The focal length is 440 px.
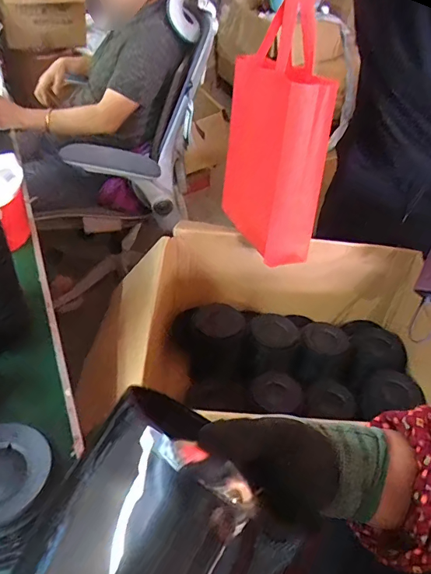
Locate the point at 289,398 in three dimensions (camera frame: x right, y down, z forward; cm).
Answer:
(17.0, 25.4, 101.3)

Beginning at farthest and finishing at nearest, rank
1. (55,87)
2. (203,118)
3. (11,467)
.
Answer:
(203,118) > (55,87) > (11,467)

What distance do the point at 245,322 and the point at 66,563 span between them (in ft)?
2.467

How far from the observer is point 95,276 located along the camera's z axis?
1.756 metres

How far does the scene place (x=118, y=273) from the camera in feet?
5.948

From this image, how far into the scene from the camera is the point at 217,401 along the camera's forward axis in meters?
1.041

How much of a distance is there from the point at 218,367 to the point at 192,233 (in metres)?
0.316

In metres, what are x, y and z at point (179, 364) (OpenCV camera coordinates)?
(-0.084, 0.182, 1.039)

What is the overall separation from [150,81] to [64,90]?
389mm

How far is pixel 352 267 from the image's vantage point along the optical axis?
41.75 inches

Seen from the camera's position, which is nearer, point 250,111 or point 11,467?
point 11,467

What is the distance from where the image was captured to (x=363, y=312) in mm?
1204

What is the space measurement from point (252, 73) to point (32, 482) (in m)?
0.773

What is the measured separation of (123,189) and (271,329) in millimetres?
680

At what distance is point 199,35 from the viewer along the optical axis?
1.192 metres

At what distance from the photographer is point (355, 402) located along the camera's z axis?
99.4cm

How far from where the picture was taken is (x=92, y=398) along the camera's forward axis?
91.1 centimetres

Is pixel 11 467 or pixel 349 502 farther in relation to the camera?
pixel 11 467

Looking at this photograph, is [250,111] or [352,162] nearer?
[250,111]

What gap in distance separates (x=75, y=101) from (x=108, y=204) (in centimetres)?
33.1

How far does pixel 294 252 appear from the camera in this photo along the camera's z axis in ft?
3.069

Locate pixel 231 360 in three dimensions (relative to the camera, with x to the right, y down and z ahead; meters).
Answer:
(0.037, 0.172, 1.034)

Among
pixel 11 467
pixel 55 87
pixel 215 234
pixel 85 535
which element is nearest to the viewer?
pixel 85 535
